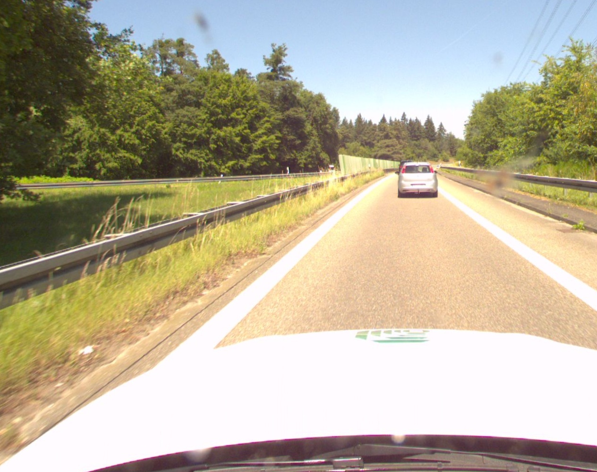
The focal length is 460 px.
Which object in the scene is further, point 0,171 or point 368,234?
point 0,171

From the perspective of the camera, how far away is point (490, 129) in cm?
4803

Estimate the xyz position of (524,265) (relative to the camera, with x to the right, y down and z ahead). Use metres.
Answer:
(3.25, 0.45, 6.23)

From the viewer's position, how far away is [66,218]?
20444 mm

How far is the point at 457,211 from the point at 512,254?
6243mm

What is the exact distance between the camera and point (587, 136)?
22977mm

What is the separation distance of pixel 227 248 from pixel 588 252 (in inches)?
226

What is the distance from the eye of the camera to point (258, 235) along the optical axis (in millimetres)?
8732

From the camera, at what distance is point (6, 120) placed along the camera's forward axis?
1104 centimetres

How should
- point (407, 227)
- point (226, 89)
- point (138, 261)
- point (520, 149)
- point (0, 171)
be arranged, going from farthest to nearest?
1. point (226, 89)
2. point (520, 149)
3. point (0, 171)
4. point (407, 227)
5. point (138, 261)

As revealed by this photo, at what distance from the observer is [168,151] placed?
6080 centimetres

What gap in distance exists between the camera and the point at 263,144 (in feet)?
209

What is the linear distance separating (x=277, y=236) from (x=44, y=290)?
527 cm

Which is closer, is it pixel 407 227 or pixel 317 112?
pixel 407 227

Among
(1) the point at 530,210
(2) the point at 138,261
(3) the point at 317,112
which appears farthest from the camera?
(3) the point at 317,112

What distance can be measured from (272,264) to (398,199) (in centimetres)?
1152

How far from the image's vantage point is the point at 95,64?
10.8m

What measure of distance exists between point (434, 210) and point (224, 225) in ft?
23.1

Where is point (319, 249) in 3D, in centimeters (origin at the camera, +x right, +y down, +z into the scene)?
(42, 21, 835)

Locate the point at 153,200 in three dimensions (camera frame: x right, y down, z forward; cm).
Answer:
(-703, -194, 2501)

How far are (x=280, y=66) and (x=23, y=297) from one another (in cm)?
6970

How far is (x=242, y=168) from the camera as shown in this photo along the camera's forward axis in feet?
213

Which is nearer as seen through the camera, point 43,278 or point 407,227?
point 43,278
